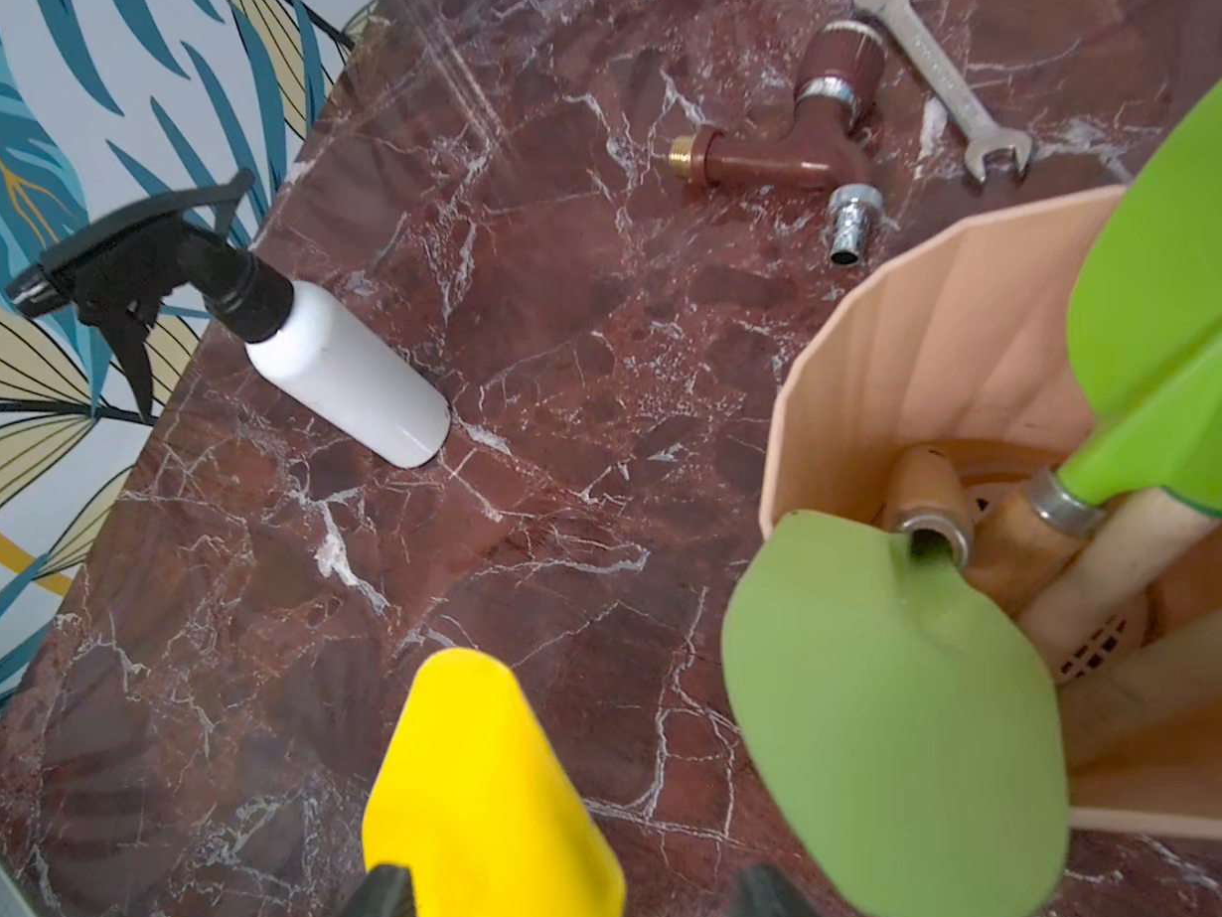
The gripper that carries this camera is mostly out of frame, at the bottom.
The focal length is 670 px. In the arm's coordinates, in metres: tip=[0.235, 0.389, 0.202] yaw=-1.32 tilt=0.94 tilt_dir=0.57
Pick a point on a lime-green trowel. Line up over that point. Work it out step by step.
Lime-green trowel: pixel (894, 697)
Where the gripper would land: (769, 860)
Gap right in the image: about 0.047 m
Gap up in the image: about 0.030 m
Image right, in the arm's axes = (cos(yaw), sin(yaw)) = (cos(-1.32), sin(-1.32)) = (0.248, -0.969)
Image up, in the arm's axes = (-sin(yaw), cos(yaw)) = (0.969, 0.248)
Move = gap right * image right + gap up * image up = 0.047 * (0.248, -0.969) + 0.030 * (0.969, 0.248) = (0.041, -0.038) m
New position = tip + move = (0.235, 0.389) + (0.041, -0.038) = (0.276, 0.351) m
Distance to move = sqrt(0.041^2 + (-0.038)^2) = 0.056 m
Lined up before moving (within 0.02 m)? 0.056 >= 0.02, so no
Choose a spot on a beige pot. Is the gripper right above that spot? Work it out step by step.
Beige pot: pixel (934, 359)
Where the gripper would land: (769, 860)
Gap right in the image: about 0.078 m
Gap up in the image: about 0.138 m
Image right, in the arm's axes = (cos(yaw), sin(yaw)) = (cos(-1.32), sin(-1.32)) = (0.248, -0.969)
Image up, in the arm's axes = (-sin(yaw), cos(yaw)) = (0.969, 0.248)
Move = gap right * image right + gap up * image up = 0.078 * (0.248, -0.969) + 0.138 * (0.969, 0.248) = (0.153, -0.041) m
New position = tip + move = (0.235, 0.389) + (0.153, -0.041) = (0.388, 0.348) m
Distance to move = sqrt(0.153^2 + (-0.041)^2) = 0.158 m
Lined up (within 0.02 m)? 0.158 >= 0.02, so no
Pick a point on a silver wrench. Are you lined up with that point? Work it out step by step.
Silver wrench: pixel (887, 2)
Where the gripper would land: (769, 860)
Gap right in the image: about 0.105 m
Gap up in the image: about 0.377 m
Image right, in the arm's axes = (cos(yaw), sin(yaw)) = (cos(-1.32), sin(-1.32)) = (0.248, -0.969)
Image up, in the arm's axes = (-sin(yaw), cos(yaw)) = (0.969, 0.248)
Move = gap right * image right + gap up * image up = 0.105 * (0.248, -0.969) + 0.377 * (0.969, 0.248) = (0.391, -0.008) m
New position = tip + move = (0.235, 0.389) + (0.391, -0.008) = (0.626, 0.381) m
Distance to move = sqrt(0.391^2 + (-0.008)^2) = 0.391 m
Lined up (within 0.02 m)? 0.391 >= 0.02, so no
